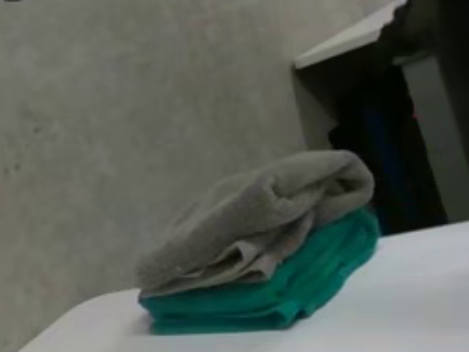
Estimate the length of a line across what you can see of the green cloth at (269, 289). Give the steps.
True size ~ 23.4 cm
Endpoints: (159, 333), (375, 248)
Size in pixels = sqrt((375 - 159)**2 + (333 - 248)**2) = 232 px
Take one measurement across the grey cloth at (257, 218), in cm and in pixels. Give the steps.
True size ~ 23.0 cm
Endpoints: (158, 295), (345, 152)
Size in pixels = sqrt((345 - 158)**2 + (295 - 152)**2) = 235 px
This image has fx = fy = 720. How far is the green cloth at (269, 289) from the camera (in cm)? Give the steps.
Depth = focal length * true size / size in pixels = 720 * 23.4 / 232 = 72.6 cm
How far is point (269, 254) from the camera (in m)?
0.626
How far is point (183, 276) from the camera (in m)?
0.708
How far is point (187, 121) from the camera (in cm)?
134.0
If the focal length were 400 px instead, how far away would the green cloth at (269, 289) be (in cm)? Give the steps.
Depth = focal length * true size / size in pixels = 400 * 23.4 / 232 = 40.3 cm
